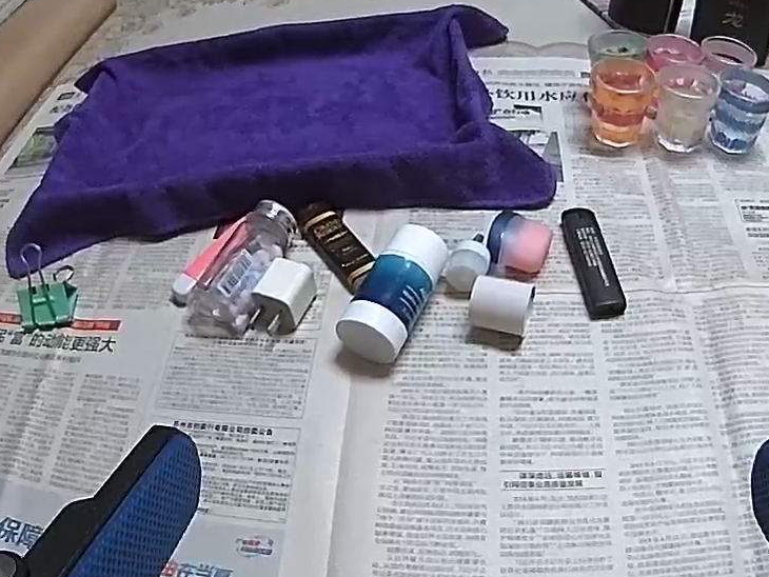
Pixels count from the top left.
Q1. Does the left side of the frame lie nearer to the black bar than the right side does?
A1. no

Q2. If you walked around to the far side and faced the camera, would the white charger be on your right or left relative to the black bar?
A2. right

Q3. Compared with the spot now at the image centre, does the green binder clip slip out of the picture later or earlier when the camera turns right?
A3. earlier

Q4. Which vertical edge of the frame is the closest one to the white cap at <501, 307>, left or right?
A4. right

